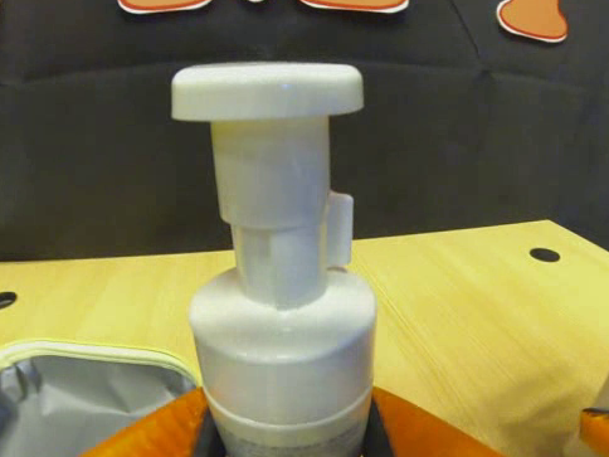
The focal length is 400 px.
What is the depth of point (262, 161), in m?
0.07
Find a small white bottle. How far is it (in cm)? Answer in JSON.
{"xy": [282, 314], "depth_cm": 8.8}
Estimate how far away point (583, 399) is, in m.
0.28
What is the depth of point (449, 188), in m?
0.62
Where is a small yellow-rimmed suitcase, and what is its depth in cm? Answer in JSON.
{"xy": [14, 402], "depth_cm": 28.0}
